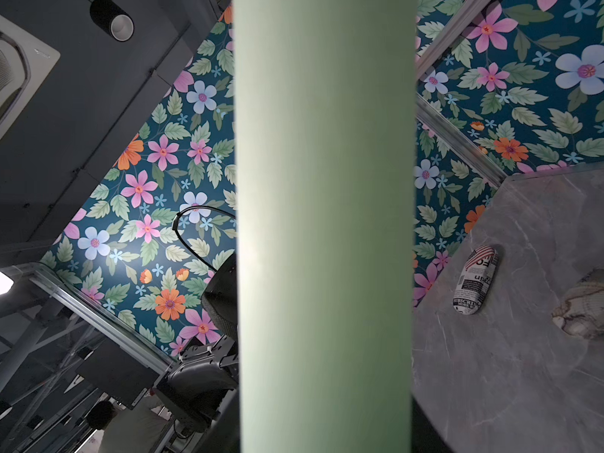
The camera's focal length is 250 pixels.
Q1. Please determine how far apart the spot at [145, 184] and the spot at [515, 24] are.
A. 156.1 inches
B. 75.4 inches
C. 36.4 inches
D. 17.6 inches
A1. C. 36.4 inches

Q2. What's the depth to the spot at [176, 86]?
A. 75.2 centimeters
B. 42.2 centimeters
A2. A. 75.2 centimeters

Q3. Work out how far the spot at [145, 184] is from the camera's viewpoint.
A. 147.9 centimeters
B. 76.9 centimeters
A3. B. 76.9 centimeters

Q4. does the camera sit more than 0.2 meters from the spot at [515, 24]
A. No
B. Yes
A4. B. Yes

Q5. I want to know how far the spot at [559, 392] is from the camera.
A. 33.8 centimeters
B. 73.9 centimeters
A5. A. 33.8 centimeters

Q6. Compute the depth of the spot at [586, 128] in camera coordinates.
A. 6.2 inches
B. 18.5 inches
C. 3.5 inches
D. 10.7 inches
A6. B. 18.5 inches

